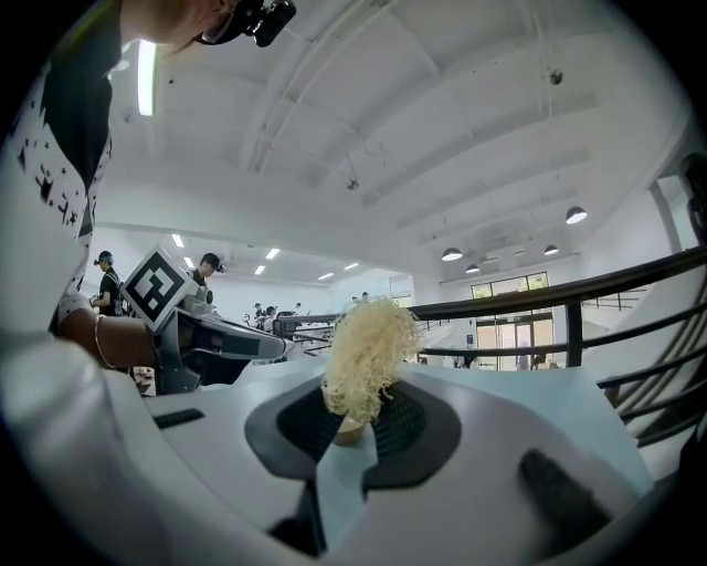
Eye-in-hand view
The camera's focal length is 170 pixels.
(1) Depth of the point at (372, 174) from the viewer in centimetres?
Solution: ~301 cm
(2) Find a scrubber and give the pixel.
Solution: (369, 353)
